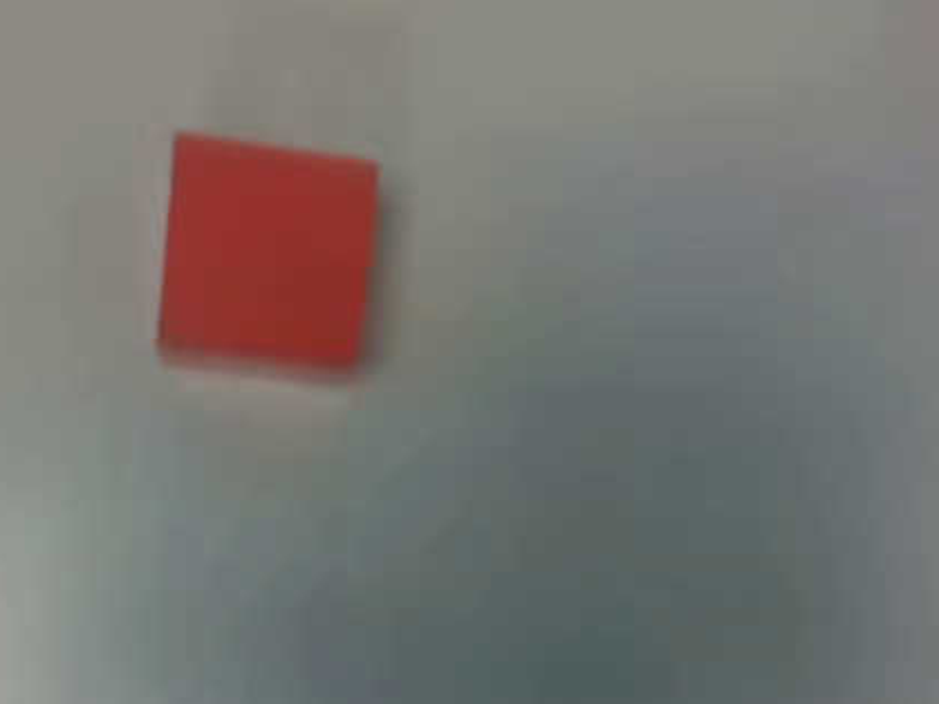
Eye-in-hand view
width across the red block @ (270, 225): 40 millimetres
